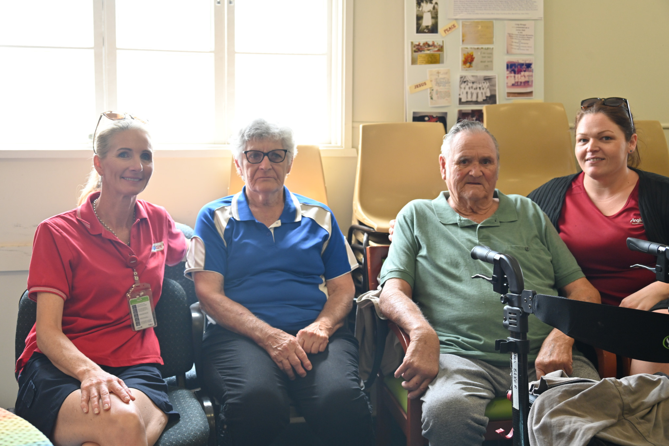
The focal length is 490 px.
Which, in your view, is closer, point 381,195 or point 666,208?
point 666,208

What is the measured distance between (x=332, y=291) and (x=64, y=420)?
104 cm

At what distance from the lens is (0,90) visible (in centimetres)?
280

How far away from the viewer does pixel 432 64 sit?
3.07 meters

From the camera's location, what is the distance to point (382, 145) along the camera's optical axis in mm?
2930

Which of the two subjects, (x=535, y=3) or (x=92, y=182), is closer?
(x=92, y=182)

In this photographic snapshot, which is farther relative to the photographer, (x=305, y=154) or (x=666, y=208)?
(x=305, y=154)

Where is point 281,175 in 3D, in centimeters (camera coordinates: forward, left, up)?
(206, 22, 20)

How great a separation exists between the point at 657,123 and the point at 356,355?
258cm

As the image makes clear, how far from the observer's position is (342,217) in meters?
3.09

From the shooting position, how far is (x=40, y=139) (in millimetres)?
2830

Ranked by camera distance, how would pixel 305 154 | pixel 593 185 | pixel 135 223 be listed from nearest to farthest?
pixel 135 223
pixel 593 185
pixel 305 154

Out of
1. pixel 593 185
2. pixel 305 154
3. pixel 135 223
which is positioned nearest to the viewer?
pixel 135 223

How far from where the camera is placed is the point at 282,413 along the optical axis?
162 centimetres

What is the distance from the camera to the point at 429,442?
149 cm

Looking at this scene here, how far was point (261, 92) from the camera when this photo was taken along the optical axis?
310 centimetres

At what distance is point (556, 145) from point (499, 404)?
2.04m

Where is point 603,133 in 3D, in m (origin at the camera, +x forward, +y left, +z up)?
(2.13, -1.18, 0.39)

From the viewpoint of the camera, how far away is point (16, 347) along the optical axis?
1669mm

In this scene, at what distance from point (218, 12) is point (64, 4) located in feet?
2.89

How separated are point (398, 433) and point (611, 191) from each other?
1488mm

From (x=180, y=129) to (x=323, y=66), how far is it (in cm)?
99

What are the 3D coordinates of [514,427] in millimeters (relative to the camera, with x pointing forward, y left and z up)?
(1176, -434, -494)
